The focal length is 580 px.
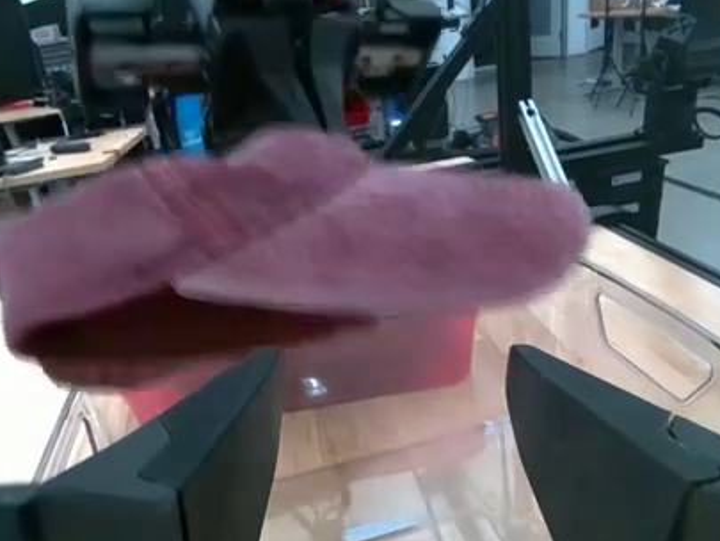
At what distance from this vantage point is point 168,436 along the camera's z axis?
0.229 ft

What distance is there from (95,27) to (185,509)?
0.233 m

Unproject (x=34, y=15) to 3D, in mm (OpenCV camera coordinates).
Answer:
(-1949, -1527, 3379)

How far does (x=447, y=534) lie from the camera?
297 mm

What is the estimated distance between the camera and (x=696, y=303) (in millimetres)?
473

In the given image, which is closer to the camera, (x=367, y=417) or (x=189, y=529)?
(x=189, y=529)

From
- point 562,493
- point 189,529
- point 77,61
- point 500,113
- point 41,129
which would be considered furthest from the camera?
point 41,129

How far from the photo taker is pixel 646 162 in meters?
0.769

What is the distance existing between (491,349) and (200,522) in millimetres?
401

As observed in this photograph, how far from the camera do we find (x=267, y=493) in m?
0.093

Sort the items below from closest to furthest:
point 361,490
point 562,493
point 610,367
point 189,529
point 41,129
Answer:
1. point 189,529
2. point 562,493
3. point 361,490
4. point 610,367
5. point 41,129

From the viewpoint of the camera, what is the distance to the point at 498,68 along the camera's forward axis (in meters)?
0.767

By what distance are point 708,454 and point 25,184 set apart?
2.057 m

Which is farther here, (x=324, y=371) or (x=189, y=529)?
(x=324, y=371)

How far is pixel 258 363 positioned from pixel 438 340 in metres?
0.303

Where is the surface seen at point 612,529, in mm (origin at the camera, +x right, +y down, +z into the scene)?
(32, 33, 72)

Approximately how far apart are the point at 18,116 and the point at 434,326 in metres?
3.562

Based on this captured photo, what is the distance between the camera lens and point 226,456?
7.3 cm

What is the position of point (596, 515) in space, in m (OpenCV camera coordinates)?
(0.031, 0.032, 0.075)

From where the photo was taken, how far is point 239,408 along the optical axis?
0.079 metres

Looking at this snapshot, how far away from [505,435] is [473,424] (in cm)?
2.2

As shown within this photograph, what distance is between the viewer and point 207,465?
0.066 metres
